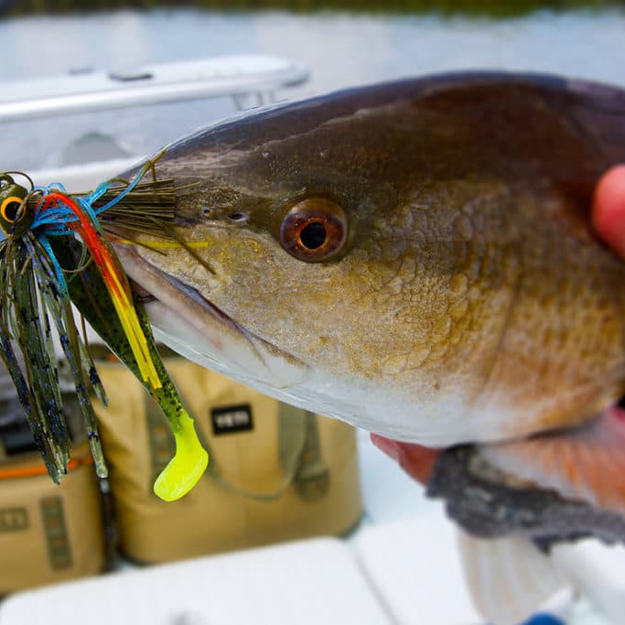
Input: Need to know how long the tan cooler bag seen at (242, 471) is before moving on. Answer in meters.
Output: around 0.420 meters
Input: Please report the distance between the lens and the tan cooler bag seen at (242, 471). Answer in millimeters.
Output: Close to 1935 millimeters.
